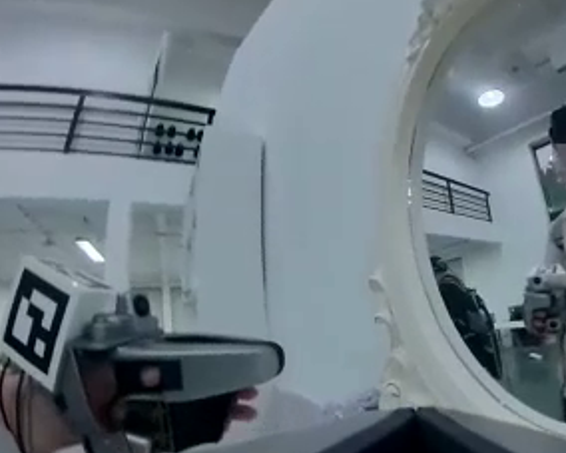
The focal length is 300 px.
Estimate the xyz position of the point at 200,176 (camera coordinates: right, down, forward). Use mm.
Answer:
(-338, -201, 1305)

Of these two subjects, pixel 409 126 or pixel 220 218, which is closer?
pixel 409 126

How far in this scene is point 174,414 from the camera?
0.630ft

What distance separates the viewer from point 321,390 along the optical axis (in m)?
0.72

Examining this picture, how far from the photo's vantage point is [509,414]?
23.4 centimetres

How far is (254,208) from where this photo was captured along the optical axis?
1.34 m

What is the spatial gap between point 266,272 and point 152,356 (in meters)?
1.06

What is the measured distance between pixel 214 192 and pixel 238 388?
1184mm

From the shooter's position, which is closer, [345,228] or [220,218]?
[345,228]

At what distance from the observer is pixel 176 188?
3.52 metres

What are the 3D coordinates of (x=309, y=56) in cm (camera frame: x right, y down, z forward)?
(6.2, -61.3, 106.6)

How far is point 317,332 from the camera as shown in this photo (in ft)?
2.53

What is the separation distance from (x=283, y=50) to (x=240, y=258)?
96.5 centimetres

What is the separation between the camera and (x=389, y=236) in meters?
0.45

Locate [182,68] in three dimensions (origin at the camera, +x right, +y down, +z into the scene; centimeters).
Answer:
(-156.7, -225.3, 448.3)

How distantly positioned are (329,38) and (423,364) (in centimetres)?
98.3

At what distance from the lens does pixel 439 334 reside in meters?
0.35

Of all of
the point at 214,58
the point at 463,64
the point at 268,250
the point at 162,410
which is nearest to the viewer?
the point at 162,410

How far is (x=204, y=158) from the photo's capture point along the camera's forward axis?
1.33 m

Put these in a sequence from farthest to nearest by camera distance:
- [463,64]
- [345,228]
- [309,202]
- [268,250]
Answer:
[268,250], [309,202], [345,228], [463,64]

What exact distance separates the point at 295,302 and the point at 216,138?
2.697ft

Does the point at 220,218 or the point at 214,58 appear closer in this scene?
the point at 220,218

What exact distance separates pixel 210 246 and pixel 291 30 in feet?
3.38
